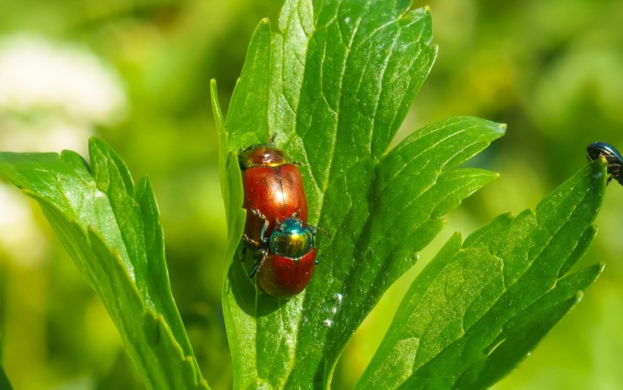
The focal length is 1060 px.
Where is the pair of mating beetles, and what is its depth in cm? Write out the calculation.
Position in the image: (277, 221)
Endpoints: (263, 143), (290, 296)
Size in the image = √((290 - 263)² + (296 - 143)²) = 155 px
Actual size ≈ 1.2 cm
Distance from the camera = focal length · actual size / size in the image = 1060 · 1.2 / 155 = 8.2 cm
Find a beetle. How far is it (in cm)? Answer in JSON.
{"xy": [270, 189], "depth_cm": 8.8}
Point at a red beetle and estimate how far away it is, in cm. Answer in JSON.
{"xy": [287, 259], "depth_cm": 8.5}
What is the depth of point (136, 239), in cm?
7.5
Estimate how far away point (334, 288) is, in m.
0.078
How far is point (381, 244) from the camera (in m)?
0.077
